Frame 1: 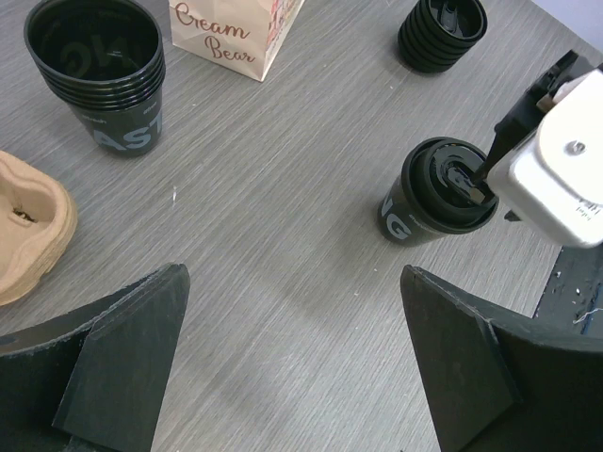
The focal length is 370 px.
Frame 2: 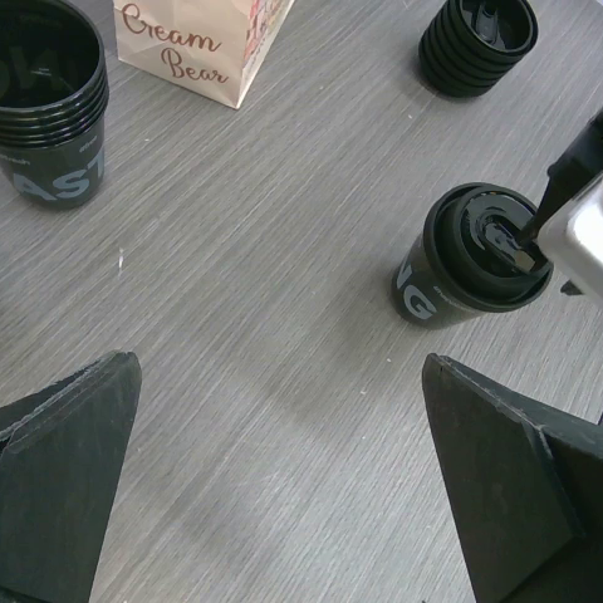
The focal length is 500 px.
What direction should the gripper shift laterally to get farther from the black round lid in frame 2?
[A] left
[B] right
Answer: [A] left
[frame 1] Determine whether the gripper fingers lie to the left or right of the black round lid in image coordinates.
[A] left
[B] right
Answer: [A] left
